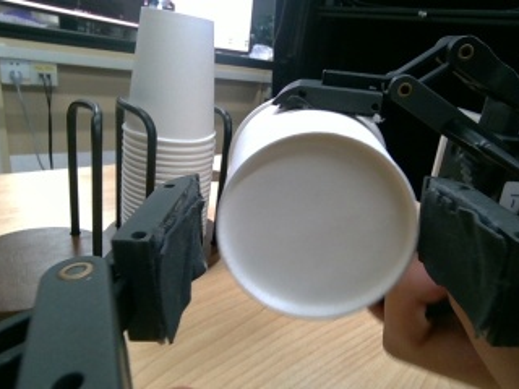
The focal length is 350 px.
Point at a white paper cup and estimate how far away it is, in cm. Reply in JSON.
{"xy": [317, 222], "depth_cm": 8.8}
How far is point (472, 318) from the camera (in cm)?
7.5
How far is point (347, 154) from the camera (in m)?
0.084
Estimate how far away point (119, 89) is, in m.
1.484
